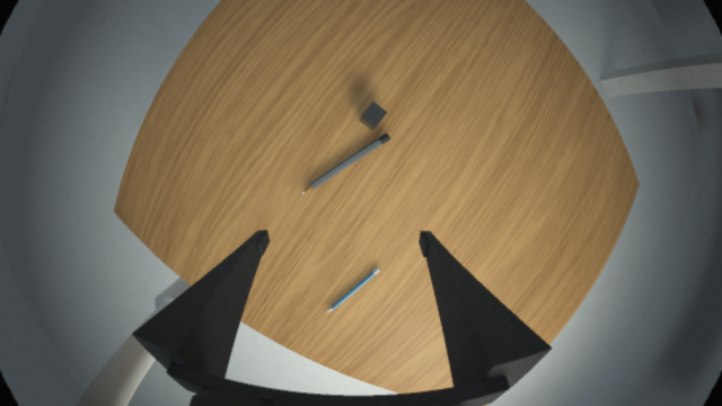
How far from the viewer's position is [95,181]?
32.96 inches

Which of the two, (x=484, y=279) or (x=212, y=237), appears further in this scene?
(x=484, y=279)

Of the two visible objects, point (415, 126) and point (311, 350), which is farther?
point (311, 350)

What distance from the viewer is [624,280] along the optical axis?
125.3 cm

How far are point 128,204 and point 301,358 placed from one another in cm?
112.5

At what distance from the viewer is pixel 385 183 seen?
34.1 centimetres

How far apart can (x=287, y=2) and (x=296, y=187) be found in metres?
0.29

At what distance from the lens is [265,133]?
0.32m

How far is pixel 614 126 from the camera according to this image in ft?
1.15

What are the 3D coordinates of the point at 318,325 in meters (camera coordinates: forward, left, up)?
(0.377, 0.071, -0.205)

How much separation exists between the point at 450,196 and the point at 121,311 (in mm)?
2014

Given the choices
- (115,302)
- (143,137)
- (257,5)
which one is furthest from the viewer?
(115,302)

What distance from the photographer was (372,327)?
1.260 feet

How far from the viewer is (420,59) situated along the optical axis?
0.31 metres

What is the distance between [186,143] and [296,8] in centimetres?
26.6

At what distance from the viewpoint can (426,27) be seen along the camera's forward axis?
0.30m

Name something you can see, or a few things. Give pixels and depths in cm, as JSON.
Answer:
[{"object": "block", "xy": [372, 115], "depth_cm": 29.2}, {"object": "pencil", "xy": [348, 162], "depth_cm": 32.3}, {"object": "pen", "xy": [354, 289], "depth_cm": 36.0}]

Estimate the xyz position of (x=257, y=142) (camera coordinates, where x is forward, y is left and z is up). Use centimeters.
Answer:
(31.9, 14.4, 8.4)
